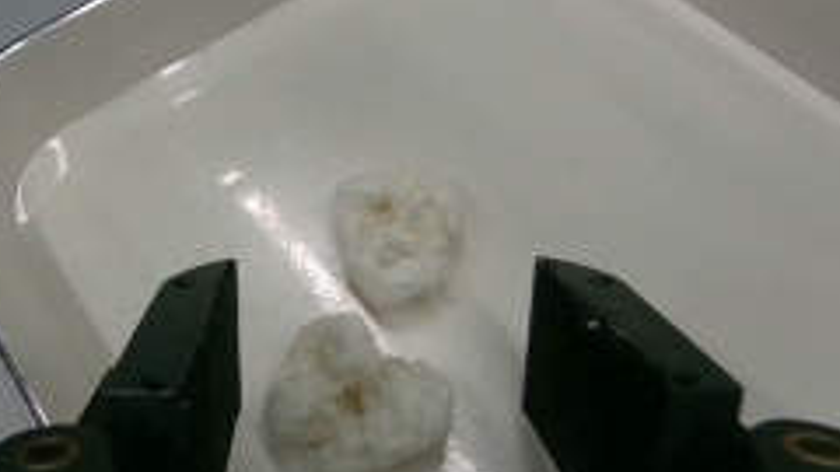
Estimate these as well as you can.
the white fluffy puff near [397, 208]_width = 1.9 cm.
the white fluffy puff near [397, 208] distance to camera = 12.4 cm.
